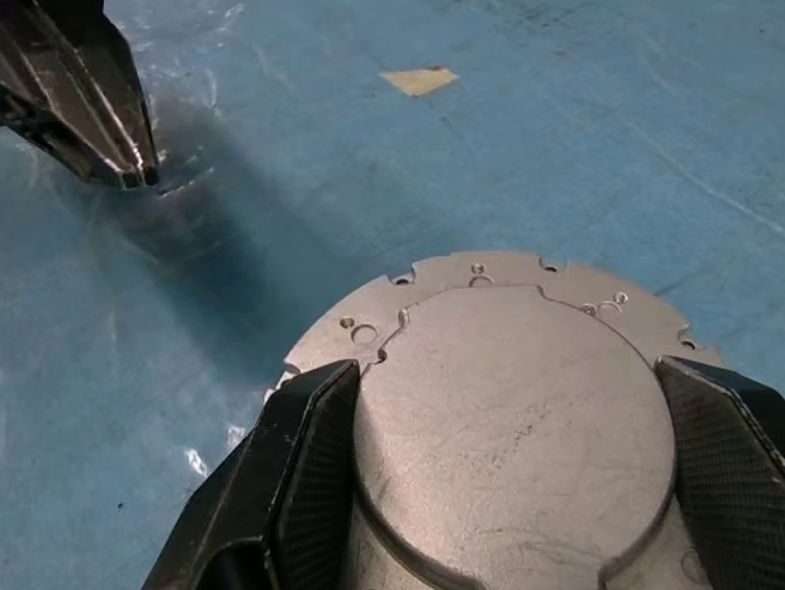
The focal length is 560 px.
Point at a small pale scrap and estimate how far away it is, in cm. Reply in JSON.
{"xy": [417, 83], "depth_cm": 24.0}
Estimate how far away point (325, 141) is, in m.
0.221
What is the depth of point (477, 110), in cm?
22.5
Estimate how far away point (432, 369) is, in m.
0.098
